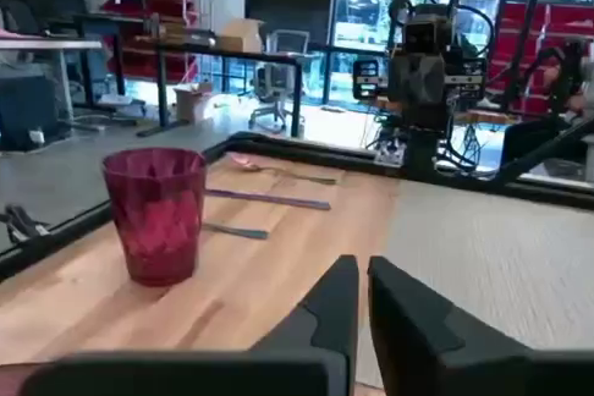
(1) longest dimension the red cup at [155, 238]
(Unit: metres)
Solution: 0.134 metres
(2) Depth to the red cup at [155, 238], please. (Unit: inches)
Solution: 13.8 inches
